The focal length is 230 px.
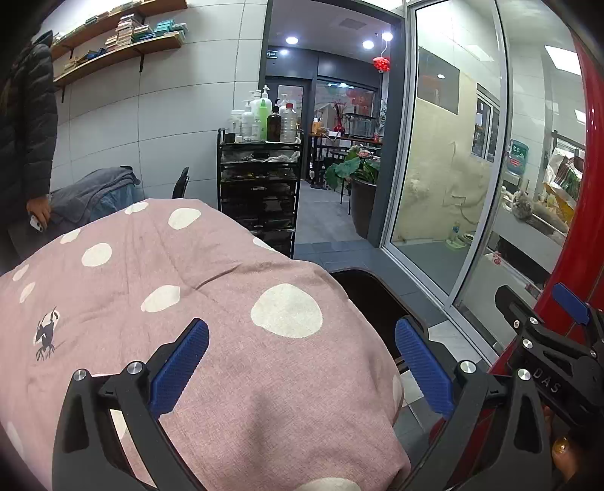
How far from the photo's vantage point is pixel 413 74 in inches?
44.45

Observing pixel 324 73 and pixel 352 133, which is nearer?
pixel 324 73

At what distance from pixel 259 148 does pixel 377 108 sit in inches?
177.86

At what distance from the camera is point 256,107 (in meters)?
0.87

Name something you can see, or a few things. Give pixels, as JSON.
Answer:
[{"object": "black puffer jacket", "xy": [26, 125]}]

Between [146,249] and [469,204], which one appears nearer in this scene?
[146,249]

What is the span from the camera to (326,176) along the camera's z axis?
2259 mm

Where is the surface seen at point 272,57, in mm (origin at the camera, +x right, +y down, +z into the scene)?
(-552, -3581, 3043)

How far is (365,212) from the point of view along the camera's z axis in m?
2.11

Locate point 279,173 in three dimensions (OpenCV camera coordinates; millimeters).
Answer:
(-93, -327, 890)

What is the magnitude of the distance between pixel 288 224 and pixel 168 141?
0.89 m

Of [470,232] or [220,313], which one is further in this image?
[470,232]

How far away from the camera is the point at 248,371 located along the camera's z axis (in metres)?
0.15

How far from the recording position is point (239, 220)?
0.96 m

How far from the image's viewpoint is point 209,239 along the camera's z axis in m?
0.34

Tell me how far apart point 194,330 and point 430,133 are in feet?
6.39

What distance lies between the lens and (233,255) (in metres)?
0.30

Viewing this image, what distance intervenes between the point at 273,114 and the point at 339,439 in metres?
1.04
